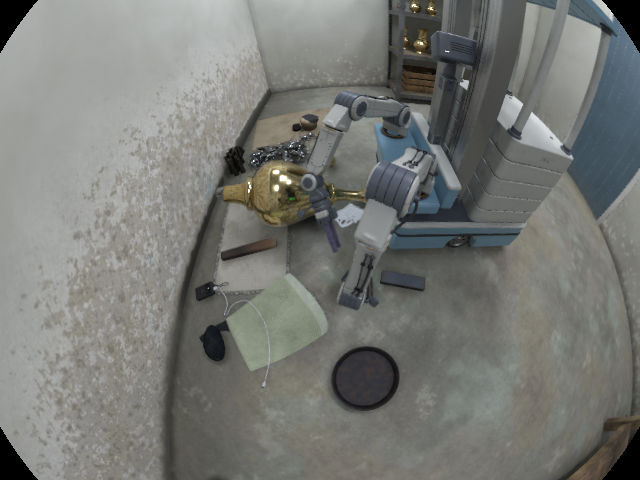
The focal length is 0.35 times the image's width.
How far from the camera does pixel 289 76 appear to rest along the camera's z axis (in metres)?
1.934

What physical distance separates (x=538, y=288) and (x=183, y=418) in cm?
182.6

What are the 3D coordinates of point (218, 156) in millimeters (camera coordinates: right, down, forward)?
(-645, -530, 1251)

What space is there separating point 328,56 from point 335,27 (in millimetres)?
337

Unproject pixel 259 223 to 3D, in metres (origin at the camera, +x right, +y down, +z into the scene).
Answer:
(-0.313, -0.085, 1.126)

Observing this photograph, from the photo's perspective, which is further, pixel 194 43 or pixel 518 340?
pixel 194 43

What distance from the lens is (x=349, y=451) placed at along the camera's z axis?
0.552 meters

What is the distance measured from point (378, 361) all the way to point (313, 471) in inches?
20.71

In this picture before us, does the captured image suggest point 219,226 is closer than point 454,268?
No

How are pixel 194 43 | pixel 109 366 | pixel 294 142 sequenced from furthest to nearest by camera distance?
1. pixel 294 142
2. pixel 194 43
3. pixel 109 366

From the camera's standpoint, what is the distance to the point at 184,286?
0.943 meters

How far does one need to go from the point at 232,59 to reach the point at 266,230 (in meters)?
1.384

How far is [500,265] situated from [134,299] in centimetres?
161.8

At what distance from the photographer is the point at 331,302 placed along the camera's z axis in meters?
0.879

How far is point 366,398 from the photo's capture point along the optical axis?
661 millimetres

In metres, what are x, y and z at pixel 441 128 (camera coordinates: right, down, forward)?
(0.444, -0.407, 0.661)

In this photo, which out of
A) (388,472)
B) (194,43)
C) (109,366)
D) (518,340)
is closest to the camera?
(109,366)

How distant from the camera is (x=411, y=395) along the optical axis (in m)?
0.642

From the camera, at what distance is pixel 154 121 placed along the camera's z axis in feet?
2.219

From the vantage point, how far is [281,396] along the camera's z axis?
0.694 meters

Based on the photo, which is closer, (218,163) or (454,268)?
(454,268)

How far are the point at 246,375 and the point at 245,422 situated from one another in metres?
0.207

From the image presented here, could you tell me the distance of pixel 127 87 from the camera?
0.477 m
